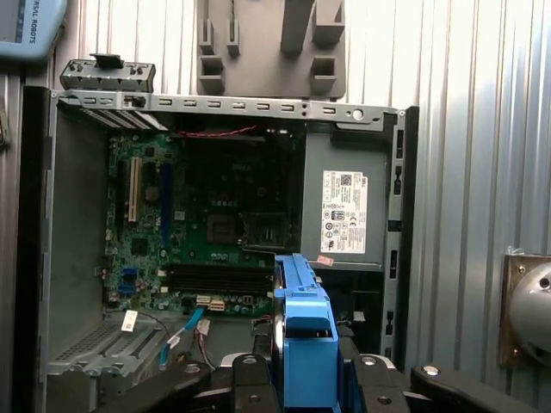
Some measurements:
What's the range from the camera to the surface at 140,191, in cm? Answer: 46
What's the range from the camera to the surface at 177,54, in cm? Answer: 48
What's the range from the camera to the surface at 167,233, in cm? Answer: 46
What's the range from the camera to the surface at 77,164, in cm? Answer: 39
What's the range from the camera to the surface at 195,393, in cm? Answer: 10
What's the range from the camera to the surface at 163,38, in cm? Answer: 48
